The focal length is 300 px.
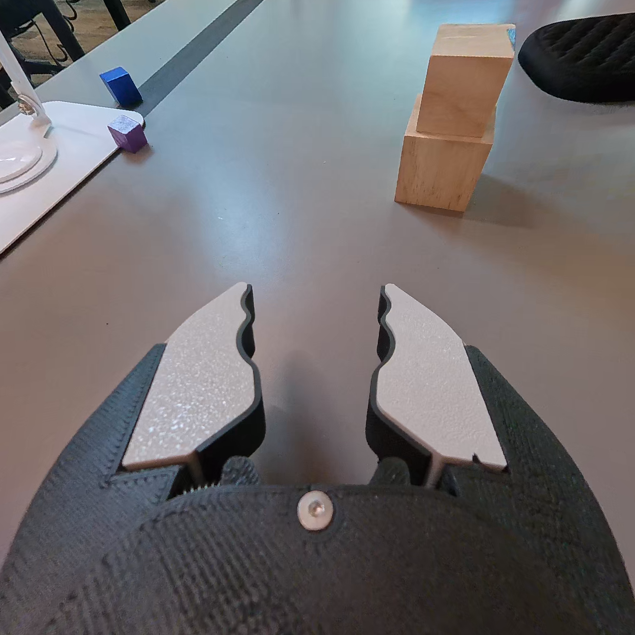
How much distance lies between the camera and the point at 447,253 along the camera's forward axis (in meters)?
0.197

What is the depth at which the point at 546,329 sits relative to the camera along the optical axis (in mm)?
167

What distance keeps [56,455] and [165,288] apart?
10.7 cm

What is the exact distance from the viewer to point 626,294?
0.566 feet

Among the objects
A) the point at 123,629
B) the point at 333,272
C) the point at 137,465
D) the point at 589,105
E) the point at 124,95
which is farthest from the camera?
the point at 124,95

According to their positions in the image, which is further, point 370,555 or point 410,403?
point 410,403

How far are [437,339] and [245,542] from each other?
0.073m

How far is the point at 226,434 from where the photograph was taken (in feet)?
0.220

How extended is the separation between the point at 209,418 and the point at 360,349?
0.371 ft

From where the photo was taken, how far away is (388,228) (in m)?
0.211

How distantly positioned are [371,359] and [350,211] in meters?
0.117

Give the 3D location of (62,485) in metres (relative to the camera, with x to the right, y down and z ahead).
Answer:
(-0.048, 0.031, 0.058)

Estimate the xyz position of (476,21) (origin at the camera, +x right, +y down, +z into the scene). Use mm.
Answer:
(196, -368, 356)

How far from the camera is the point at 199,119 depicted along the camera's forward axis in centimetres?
30.2

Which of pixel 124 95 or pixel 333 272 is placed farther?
pixel 124 95

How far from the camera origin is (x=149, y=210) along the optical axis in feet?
0.791

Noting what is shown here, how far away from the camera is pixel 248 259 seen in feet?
0.685

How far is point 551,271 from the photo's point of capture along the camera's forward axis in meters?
0.184

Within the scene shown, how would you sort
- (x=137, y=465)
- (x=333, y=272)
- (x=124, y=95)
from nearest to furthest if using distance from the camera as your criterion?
(x=137, y=465)
(x=333, y=272)
(x=124, y=95)

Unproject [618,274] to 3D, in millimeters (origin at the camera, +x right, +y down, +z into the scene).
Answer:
(180, -27, 179)

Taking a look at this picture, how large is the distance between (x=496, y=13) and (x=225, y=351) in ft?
1.774

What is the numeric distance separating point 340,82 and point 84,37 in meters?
3.512

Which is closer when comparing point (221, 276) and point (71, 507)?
point (71, 507)
